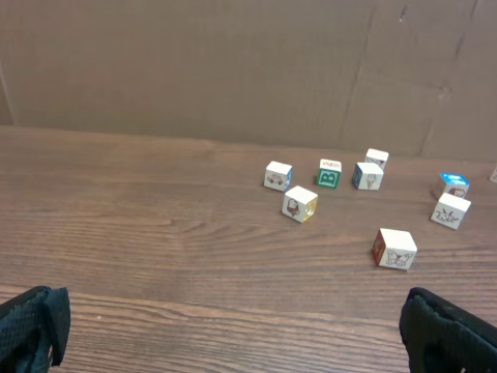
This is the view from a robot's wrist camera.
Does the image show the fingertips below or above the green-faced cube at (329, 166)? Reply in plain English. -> In the image, the fingertips are below the green-faced cube at (329, 166).
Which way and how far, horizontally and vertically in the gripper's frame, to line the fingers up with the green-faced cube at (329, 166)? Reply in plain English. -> Move the gripper 15.2cm to the right and 11.0cm down.
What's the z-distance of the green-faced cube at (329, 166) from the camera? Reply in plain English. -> Looks like 47.5cm.
